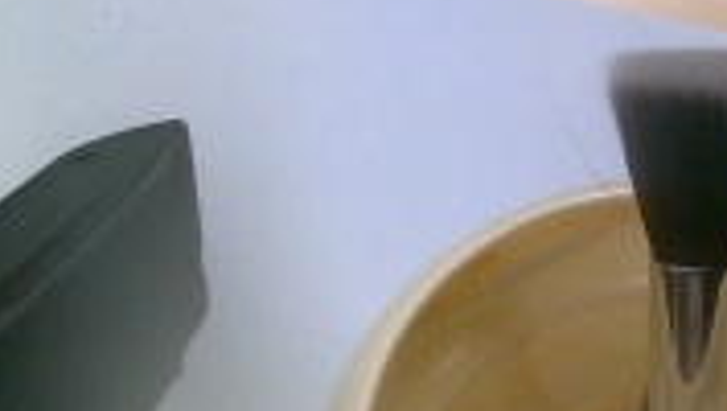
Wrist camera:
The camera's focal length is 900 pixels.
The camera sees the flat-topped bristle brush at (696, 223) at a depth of 120 millimetres.
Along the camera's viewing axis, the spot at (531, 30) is 355 millimetres out.
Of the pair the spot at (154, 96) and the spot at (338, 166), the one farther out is the spot at (154, 96).
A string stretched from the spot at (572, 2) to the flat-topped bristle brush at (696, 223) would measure 259 millimetres.
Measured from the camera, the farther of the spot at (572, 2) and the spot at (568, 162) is the spot at (572, 2).
